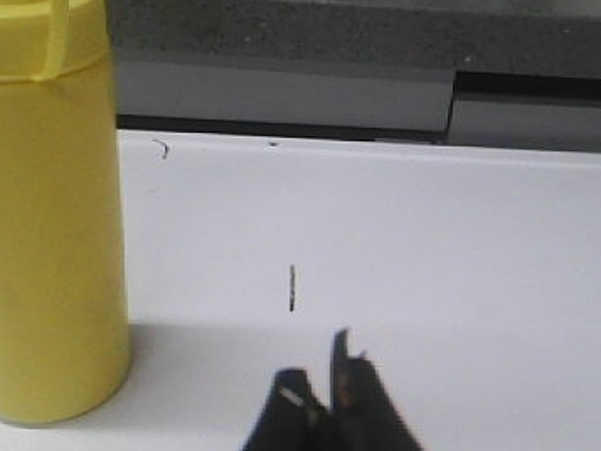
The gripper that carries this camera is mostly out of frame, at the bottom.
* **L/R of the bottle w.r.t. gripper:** left
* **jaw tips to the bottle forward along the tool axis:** 14.8 cm
